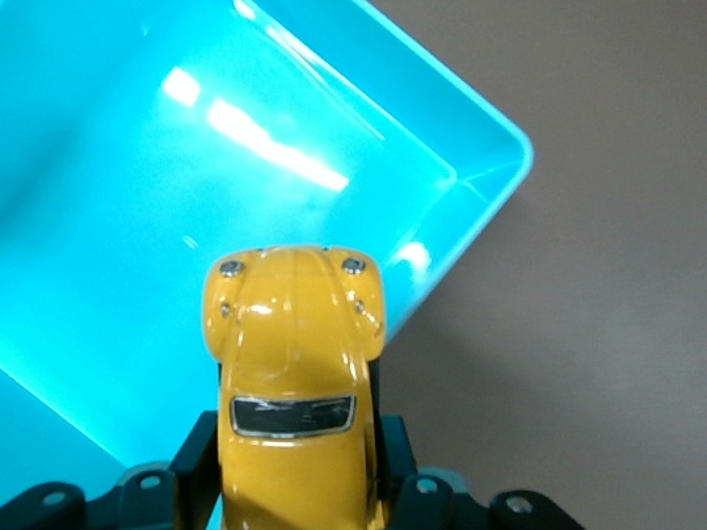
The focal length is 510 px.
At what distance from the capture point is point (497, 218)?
1.121ft

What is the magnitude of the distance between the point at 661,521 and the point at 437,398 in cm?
18.3

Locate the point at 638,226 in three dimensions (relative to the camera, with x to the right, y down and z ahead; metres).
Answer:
(0.190, -0.026, 0.345)

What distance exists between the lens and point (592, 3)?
33.2cm

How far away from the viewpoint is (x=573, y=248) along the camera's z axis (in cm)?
34.5

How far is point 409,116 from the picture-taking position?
322 millimetres

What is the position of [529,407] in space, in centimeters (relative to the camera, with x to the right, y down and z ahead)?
(12.1, 9.8, 35.3)

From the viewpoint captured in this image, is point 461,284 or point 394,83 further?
point 461,284

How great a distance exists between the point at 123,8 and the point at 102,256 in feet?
0.508

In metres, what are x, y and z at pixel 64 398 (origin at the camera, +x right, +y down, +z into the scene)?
(-0.199, 0.092, 0.340)

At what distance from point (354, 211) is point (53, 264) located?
20.7 cm

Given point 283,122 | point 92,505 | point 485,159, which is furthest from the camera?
point 283,122

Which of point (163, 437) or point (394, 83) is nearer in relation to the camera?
point (394, 83)

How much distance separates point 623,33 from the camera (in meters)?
0.334

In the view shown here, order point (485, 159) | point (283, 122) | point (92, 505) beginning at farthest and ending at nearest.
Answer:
point (283, 122) → point (485, 159) → point (92, 505)

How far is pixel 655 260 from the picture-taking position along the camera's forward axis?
1.139ft

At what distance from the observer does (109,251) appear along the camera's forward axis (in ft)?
1.097

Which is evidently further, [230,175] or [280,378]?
[230,175]

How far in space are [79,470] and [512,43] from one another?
389 millimetres

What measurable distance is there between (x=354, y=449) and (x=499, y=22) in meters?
0.302

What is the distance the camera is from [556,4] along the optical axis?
0.332m

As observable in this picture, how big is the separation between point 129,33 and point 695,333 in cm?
42.1

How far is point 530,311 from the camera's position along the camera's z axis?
34.7cm
